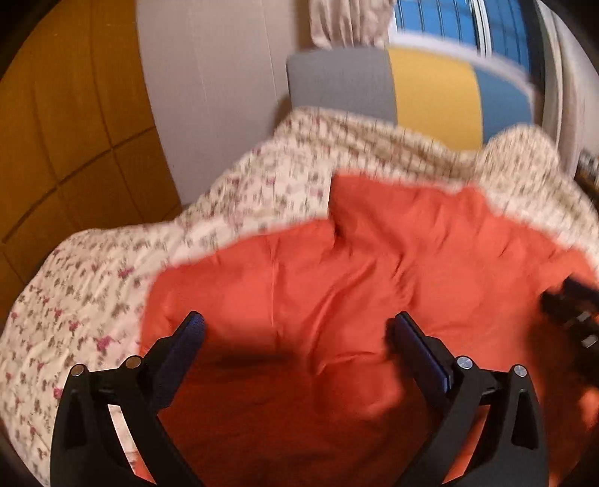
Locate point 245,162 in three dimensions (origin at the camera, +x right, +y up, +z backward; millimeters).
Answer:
(-147, 249, -595)

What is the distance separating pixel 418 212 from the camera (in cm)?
19.0

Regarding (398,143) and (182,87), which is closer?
(398,143)

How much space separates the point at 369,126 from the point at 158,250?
0.732 metres

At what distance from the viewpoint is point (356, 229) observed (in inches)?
7.72

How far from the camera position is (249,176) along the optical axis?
1.681 feet

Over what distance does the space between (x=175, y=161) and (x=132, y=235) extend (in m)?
1.275

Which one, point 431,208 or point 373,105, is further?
point 373,105

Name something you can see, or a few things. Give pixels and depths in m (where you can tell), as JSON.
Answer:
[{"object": "orange padded jacket", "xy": [337, 292]}, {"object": "wooden wall panel", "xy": [67, 124]}, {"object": "three-colour headboard", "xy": [393, 86], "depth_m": 0.633}, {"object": "floral quilt", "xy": [94, 281]}]

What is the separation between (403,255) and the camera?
173 millimetres

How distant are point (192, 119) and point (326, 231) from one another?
4.582 ft

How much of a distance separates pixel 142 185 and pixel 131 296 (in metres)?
1.268

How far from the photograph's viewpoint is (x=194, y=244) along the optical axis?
0.300m

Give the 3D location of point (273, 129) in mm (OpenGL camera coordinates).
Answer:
(-136, 662, -1117)

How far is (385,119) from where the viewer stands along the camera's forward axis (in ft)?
2.280

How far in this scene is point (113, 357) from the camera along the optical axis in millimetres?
174

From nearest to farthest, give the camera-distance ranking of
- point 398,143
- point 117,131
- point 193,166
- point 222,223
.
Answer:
1. point 222,223
2. point 398,143
3. point 117,131
4. point 193,166

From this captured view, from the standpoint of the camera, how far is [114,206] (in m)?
0.962
